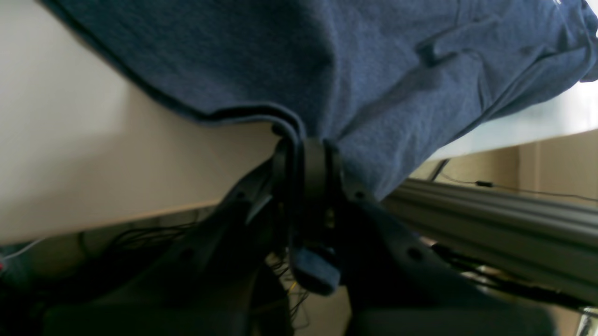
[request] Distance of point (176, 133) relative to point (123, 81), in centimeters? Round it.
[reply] About 4 cm.
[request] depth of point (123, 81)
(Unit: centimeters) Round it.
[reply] About 14 cm.
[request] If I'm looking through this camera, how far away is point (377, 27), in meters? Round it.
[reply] About 0.18 m.
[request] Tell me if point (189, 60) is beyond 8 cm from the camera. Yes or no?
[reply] Yes.
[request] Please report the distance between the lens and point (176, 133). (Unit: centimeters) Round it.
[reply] About 15 cm.
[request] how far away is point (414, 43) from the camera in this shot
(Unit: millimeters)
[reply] About 198 mm.
